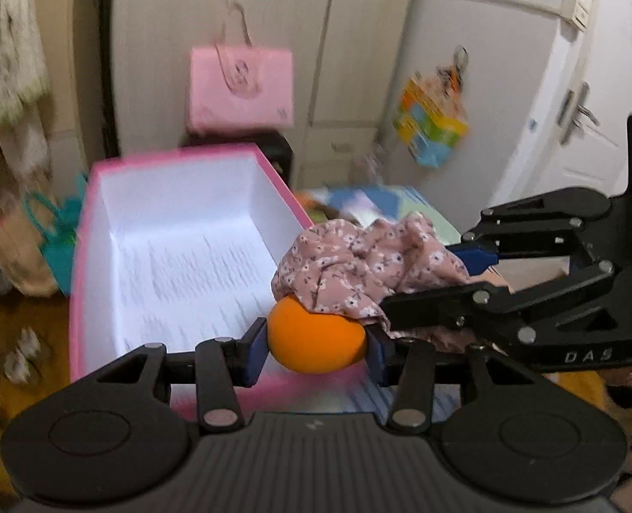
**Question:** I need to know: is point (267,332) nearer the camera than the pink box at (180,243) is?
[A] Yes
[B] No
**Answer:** A

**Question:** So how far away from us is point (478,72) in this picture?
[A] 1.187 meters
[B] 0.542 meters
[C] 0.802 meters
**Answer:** C

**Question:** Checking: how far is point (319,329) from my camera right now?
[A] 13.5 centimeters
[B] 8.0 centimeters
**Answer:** A

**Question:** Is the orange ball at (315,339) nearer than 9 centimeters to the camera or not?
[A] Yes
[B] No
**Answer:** B

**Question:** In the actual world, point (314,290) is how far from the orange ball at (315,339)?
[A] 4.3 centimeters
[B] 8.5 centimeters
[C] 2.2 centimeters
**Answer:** C

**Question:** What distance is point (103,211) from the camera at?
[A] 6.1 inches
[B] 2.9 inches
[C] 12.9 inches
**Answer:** C

